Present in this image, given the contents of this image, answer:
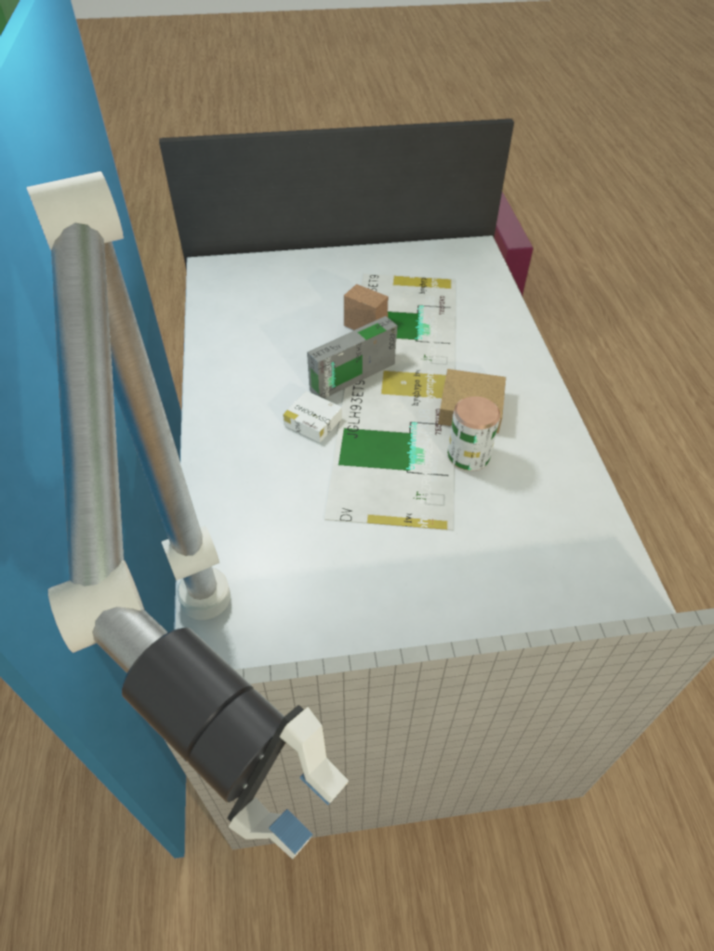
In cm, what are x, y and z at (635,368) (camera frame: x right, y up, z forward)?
(95.1, 36.7, 233.5)

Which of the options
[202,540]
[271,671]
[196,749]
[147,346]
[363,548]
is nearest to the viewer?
[196,749]

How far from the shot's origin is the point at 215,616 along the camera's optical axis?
38.45 inches

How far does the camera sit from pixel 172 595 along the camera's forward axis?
153.1 cm

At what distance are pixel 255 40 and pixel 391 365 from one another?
12.990 feet

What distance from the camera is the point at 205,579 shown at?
93.0 centimetres

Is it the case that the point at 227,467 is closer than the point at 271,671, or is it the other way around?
the point at 271,671

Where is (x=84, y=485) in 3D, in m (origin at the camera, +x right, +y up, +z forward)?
(-0.217, -0.008, 0.542)

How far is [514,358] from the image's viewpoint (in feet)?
4.426

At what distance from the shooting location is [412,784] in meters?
1.202

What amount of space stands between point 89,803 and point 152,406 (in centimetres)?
111.4

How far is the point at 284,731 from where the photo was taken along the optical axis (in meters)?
0.460

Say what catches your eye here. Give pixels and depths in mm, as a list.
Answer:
- can (473, 433): 1083 mm

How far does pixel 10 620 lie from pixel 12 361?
0.932 feet

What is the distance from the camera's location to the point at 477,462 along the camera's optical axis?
113.8 cm

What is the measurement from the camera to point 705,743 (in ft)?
5.016

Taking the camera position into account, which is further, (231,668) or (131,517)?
(131,517)

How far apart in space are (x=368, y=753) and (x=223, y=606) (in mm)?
321
